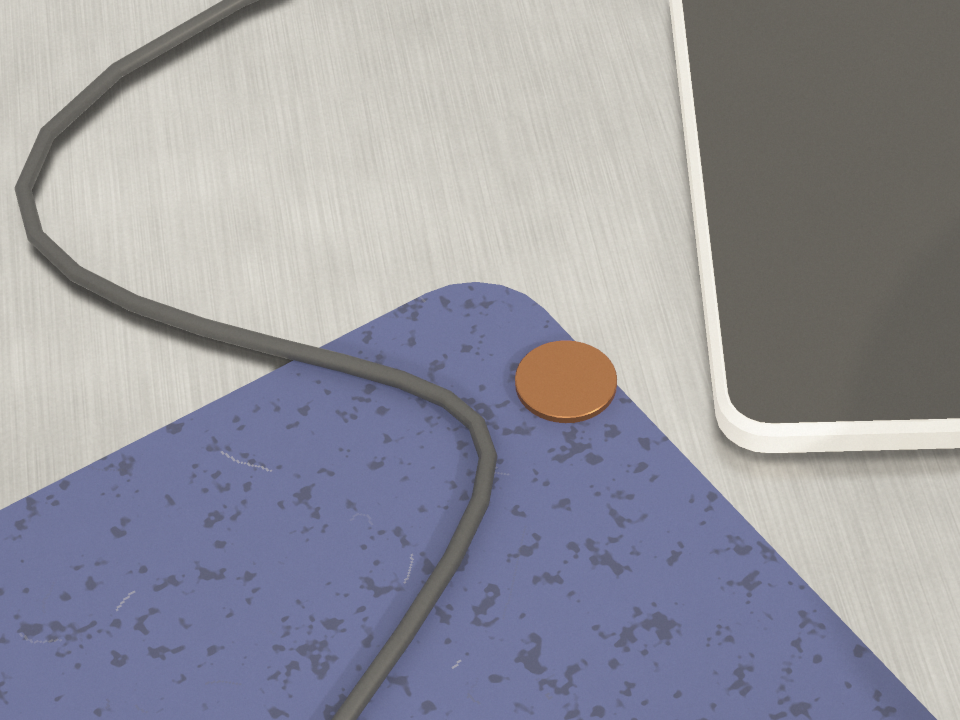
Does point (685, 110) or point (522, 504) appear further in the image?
point (685, 110)

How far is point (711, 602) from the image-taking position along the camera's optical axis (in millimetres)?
434

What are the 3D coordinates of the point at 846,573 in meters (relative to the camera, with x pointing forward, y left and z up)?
(0.438, -0.067, -0.039)

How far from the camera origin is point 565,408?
0.462 m

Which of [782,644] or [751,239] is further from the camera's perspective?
[751,239]

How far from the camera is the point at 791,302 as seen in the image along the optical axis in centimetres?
47.1

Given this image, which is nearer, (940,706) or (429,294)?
(940,706)

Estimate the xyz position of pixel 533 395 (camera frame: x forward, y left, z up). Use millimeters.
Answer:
(464, -10, -7)

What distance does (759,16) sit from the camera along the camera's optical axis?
20.76 inches

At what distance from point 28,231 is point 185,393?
0.055m

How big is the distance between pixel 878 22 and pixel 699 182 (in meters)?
0.065

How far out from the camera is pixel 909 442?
0.453 meters

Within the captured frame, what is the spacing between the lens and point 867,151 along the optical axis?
0.499 metres

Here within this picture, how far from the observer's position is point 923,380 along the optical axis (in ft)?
1.500

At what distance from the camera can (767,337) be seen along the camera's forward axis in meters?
0.465

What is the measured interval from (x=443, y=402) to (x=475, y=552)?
0.114ft

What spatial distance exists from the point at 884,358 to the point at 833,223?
3.7cm
